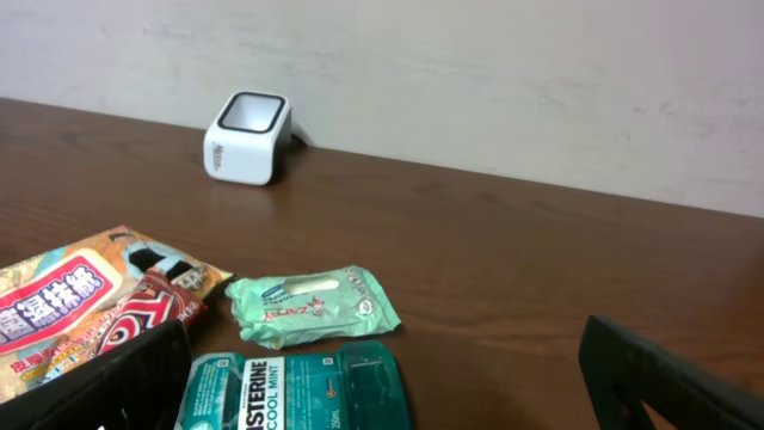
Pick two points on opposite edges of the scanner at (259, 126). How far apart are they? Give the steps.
Real size: about 13.3 cm
Endpoints: (223, 180), (280, 96)
Size in pixels = sqrt((280 - 223)^2 + (180 - 96)^2) = 102 px
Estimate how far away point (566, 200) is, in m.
0.546
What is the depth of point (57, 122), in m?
0.585
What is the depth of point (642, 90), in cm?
50.3
